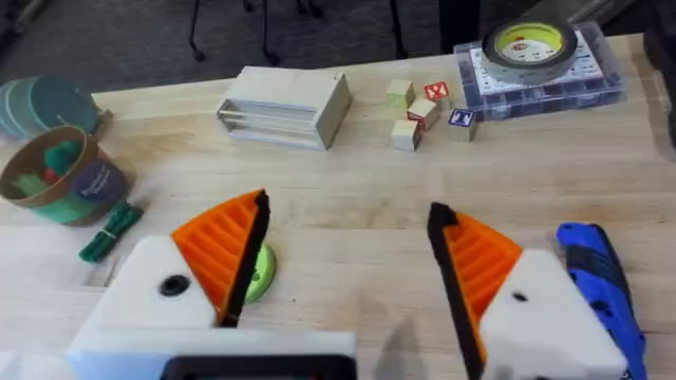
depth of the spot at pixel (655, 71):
508 mm.
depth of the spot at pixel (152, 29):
2905 mm.
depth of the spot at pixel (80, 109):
707 mm.
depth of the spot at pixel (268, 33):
2457 mm.
